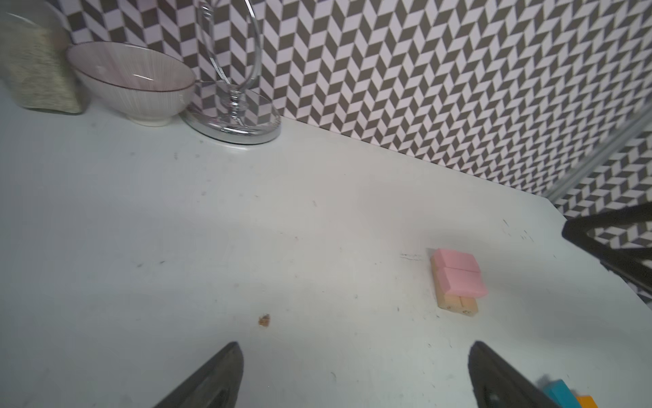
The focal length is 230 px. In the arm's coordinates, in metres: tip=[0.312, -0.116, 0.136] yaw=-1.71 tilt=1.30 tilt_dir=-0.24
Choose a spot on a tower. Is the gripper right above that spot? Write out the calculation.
Tower: pixel (458, 279)
Where the gripper would land: below the image
Gap right in the image ≈ 0.182 m
Gap up in the image ≈ 0.129 m
Image right, in the arm's axes = (cos(yaw), sin(yaw)) = (cos(-1.71), sin(-1.71)) = (-0.139, -0.990)
Image up, in the arm's axes = (-sin(yaw), cos(yaw)) = (0.990, -0.139)
Move = gap right × image right + gap up × image up = 0.182 × (-0.139, -0.990) + 0.129 × (0.990, -0.139) = (0.102, -0.198) m
Goal = tip + move = (0.312, -0.116) + (0.102, -0.198) = (0.414, -0.314) m
Length of the move = √(0.102² + (-0.198)²) = 0.223 m
Lined up (within 0.02 m)? 0.223 ≥ 0.02, so no
